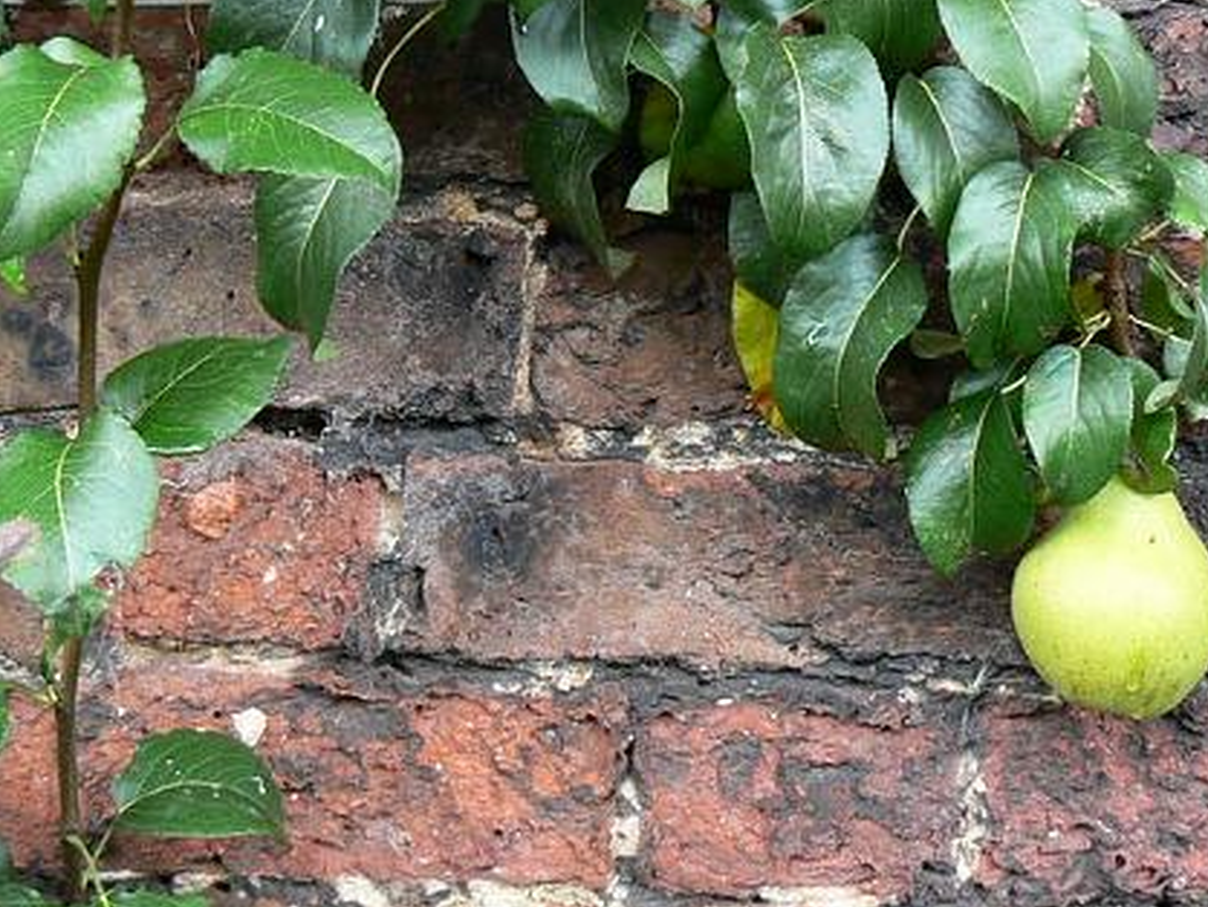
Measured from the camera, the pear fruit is 908 mm away.
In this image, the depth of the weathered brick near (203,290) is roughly 968 mm.
